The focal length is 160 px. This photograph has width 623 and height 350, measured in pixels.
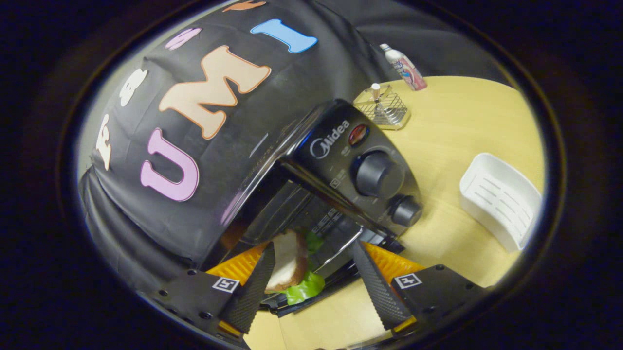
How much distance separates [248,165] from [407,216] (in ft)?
1.823

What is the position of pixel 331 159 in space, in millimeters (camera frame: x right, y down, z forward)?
(9, -14, 86)

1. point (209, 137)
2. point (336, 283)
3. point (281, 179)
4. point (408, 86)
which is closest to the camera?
point (281, 179)

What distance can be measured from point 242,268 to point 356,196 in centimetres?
9.6

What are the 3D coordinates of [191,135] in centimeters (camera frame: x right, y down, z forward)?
(-45.4, -19.3, 42.8)

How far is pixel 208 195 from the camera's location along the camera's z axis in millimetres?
538

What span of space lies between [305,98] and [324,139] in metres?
0.552

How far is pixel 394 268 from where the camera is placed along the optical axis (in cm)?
8.0

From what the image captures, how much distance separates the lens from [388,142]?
0.325 feet

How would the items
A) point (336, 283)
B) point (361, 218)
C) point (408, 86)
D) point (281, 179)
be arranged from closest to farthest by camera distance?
1. point (281, 179)
2. point (361, 218)
3. point (336, 283)
4. point (408, 86)

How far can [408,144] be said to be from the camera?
0.263 metres

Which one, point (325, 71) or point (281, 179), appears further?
point (325, 71)

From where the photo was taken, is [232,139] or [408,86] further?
[232,139]

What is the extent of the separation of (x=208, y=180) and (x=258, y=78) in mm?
473

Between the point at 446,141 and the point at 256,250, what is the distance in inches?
12.67

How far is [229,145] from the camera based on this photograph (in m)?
0.500

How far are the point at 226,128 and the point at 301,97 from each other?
302mm

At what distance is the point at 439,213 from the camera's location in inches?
6.17

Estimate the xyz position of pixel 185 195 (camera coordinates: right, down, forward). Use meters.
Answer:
(-0.541, 0.068, 0.499)

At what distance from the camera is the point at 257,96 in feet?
1.512

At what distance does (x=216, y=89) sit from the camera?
0.390m

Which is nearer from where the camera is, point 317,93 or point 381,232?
point 381,232

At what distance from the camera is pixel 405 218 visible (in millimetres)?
118
